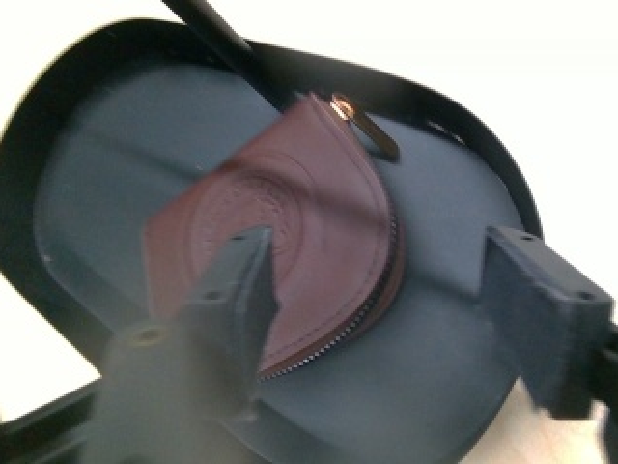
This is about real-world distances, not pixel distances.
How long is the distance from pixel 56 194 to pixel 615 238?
11.27 inches

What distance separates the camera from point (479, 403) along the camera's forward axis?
13.4 cm

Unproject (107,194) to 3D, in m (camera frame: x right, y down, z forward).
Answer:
(-0.112, -0.021, 0.243)

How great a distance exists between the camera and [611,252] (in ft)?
0.429

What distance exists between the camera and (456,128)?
0.508ft

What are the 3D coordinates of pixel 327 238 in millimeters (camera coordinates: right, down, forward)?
(7, 2, 146)

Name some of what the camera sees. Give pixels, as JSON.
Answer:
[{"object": "pouch", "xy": [300, 211]}]

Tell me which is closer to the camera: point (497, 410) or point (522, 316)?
point (522, 316)

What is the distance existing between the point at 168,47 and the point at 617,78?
218 mm

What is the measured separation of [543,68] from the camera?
15.8 centimetres

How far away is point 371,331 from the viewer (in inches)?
6.11

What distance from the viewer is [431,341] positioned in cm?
14.5

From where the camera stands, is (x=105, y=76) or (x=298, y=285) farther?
(x=105, y=76)

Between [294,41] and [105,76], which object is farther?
[105,76]

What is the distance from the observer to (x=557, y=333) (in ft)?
0.229

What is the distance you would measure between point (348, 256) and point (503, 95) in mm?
91

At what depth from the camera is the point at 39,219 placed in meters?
0.264

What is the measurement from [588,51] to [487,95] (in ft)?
0.130
